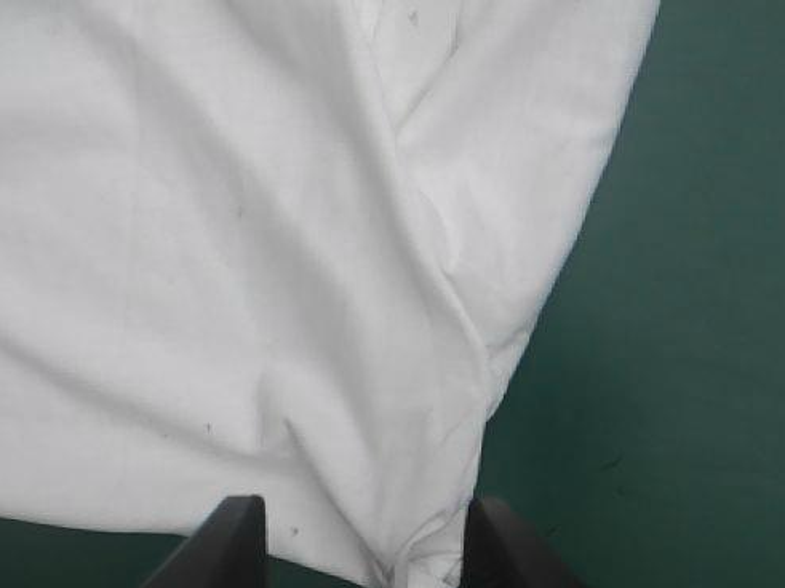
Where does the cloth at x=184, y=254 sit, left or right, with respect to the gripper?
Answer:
Left!
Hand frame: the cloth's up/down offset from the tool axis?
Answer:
Around 0.2 centimeters up, I think.
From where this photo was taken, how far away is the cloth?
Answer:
29.0 centimeters or so.
